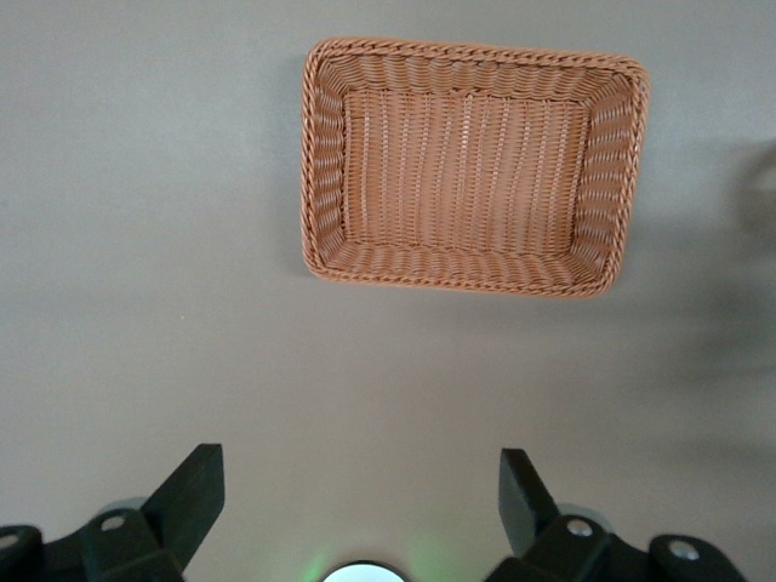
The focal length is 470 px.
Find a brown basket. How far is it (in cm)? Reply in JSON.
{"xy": [467, 166], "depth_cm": 54.0}
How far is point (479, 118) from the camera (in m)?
0.53
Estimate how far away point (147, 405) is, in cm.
63.4
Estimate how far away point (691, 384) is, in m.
0.61
